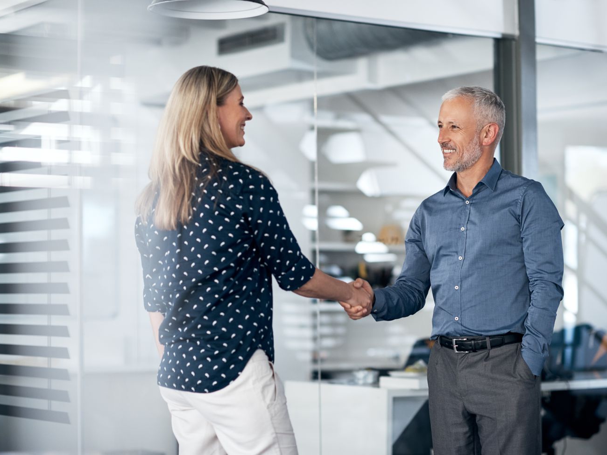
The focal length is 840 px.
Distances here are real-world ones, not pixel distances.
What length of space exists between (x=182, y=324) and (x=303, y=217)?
3.34 m

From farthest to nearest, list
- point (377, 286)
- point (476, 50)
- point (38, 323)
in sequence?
point (377, 286) > point (476, 50) > point (38, 323)

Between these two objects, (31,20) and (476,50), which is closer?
(31,20)

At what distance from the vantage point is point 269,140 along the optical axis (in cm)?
626

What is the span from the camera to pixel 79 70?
3.68m

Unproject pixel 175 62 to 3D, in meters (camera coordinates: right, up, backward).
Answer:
(-0.62, 0.80, -4.06)

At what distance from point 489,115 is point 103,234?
68.9 inches

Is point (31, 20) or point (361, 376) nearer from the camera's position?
point (31, 20)

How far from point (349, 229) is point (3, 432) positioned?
335cm

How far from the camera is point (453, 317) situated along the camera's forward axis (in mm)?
2963

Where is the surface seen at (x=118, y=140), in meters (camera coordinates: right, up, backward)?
(-0.83, 0.39, -3.78)

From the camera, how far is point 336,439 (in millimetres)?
4568

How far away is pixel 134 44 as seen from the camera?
12.7ft

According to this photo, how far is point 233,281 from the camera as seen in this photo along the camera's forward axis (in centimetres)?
233

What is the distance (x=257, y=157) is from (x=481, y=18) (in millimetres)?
2059

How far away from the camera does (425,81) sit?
5.69 m

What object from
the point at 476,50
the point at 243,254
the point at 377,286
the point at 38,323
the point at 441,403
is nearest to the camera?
the point at 243,254

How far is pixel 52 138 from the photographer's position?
3632 millimetres

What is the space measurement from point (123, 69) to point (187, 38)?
0.46 meters

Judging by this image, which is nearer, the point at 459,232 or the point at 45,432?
the point at 459,232

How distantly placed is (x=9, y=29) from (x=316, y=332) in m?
3.62

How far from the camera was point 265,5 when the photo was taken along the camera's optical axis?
317cm

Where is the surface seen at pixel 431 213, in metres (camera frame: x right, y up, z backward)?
(0.48, 0.05, -3.15)
